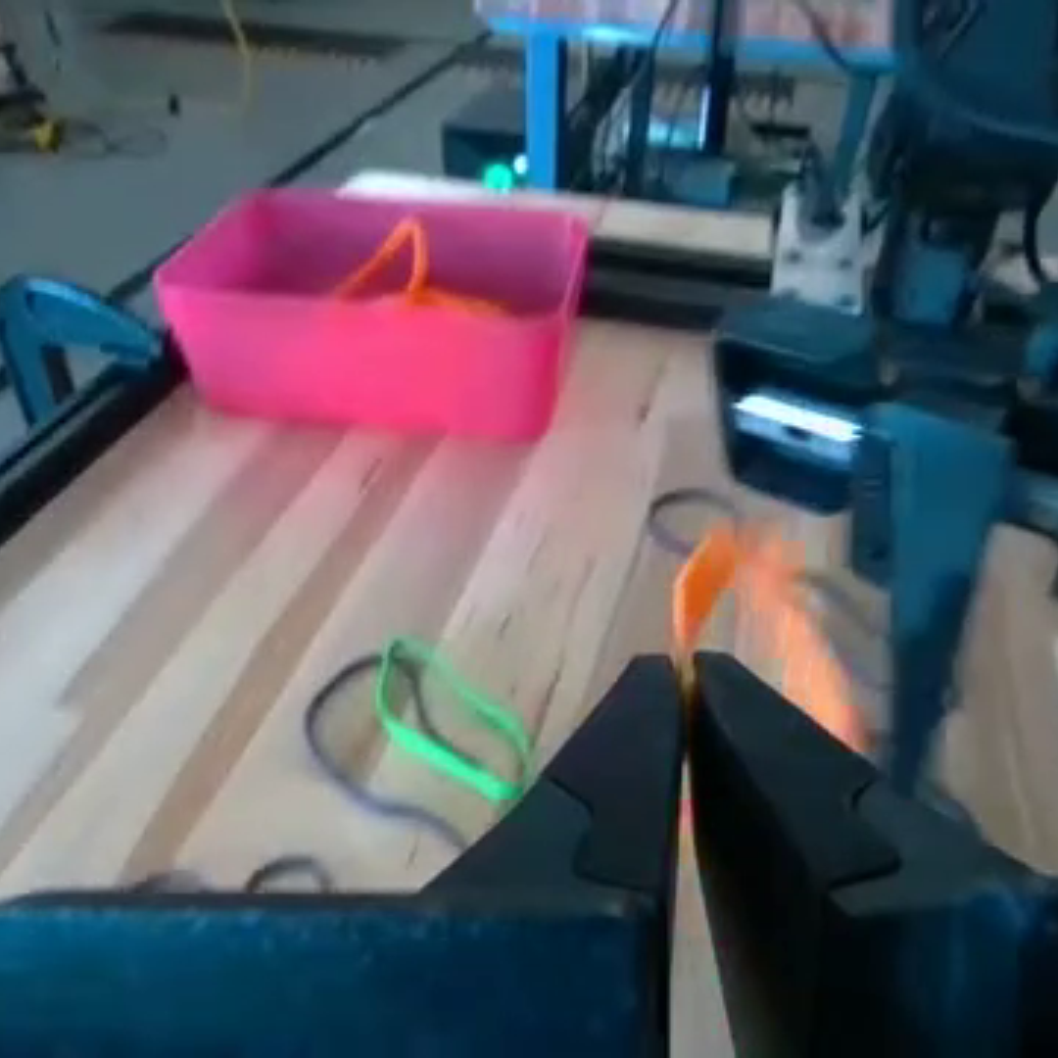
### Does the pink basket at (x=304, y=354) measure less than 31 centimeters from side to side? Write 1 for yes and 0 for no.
1

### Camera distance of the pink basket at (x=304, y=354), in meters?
0.427

